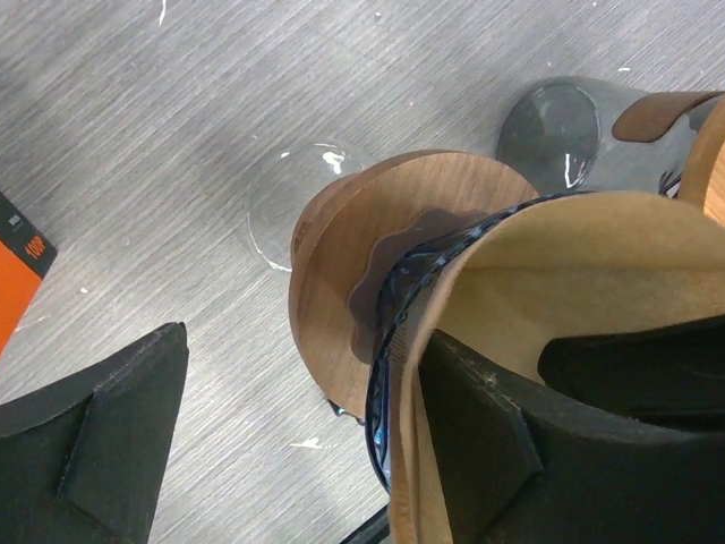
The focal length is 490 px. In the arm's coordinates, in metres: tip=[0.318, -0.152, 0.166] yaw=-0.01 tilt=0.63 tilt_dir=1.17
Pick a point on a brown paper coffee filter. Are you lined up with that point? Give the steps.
Brown paper coffee filter: pixel (604, 263)
Spot straight below the gripper: (295, 325)
Gap right in the image ~ 0.078 m
Gap up in the image ~ 0.025 m
Image right, in the arm's axes = (cos(yaw), sin(yaw)) = (cos(-0.01), sin(-0.01)) = (1.000, -0.010)
Image up, in the arm's axes = (-sin(yaw), cos(yaw)) = (0.010, 1.000)
Move = gap right * image right + gap up * image up = 0.078 * (1.000, -0.010) + 0.025 * (0.010, 1.000) = (0.078, 0.024) m
Target = tip + move = (0.318, -0.152) + (0.078, 0.024) = (0.396, -0.128) m
Distance to move = sqrt(0.078**2 + 0.024**2) = 0.082 m
Lined up (within 0.02 m)? 0.082 >= 0.02, so no
